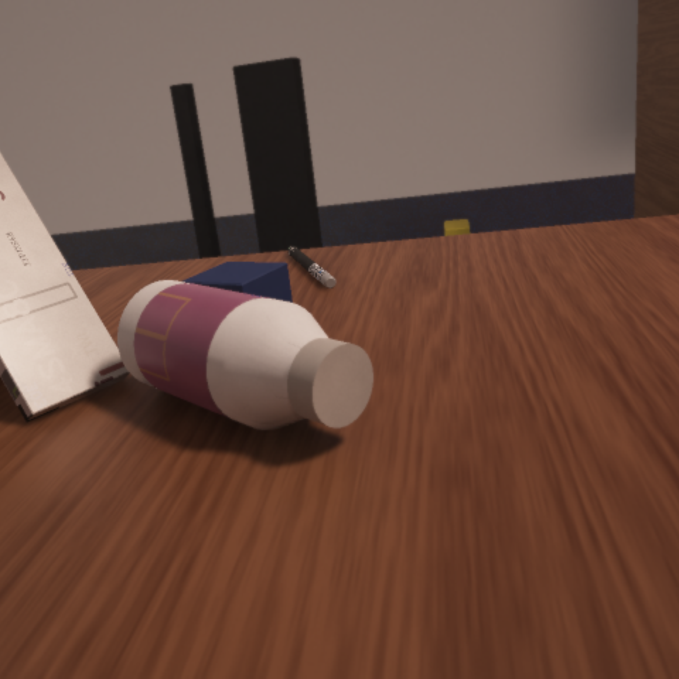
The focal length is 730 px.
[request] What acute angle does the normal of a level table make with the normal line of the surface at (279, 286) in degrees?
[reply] 90 degrees
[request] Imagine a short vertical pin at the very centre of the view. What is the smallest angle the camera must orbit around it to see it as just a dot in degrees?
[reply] 71 degrees
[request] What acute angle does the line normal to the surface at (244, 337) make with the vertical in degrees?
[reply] 48 degrees
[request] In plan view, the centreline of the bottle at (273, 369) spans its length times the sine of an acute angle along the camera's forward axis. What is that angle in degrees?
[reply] 45 degrees
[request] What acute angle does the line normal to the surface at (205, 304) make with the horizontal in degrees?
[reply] 71 degrees
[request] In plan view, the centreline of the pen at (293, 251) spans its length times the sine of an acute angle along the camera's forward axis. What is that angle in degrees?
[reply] 74 degrees
